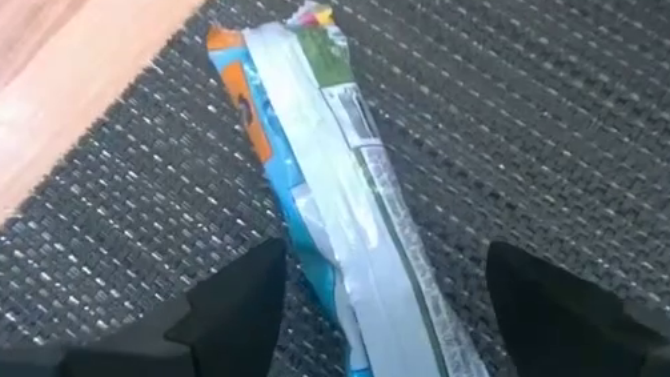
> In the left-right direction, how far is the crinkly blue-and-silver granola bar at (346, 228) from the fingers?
For the fingers to line up with the crinkly blue-and-silver granola bar at (346, 228), the hand should shift 0.4 in left.
